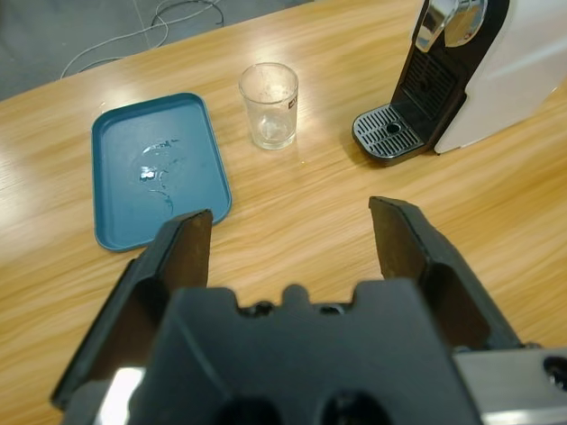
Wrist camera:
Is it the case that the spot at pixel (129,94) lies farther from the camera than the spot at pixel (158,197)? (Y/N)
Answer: Y
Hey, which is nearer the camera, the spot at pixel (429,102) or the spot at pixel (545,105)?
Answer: The spot at pixel (429,102)
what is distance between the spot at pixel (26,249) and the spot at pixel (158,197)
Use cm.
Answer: 17.3 cm
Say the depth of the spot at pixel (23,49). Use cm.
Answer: 183.2 cm
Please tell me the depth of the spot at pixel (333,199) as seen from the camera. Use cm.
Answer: 35.3 cm
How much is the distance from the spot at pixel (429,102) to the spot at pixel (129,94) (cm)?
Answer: 44.8 cm
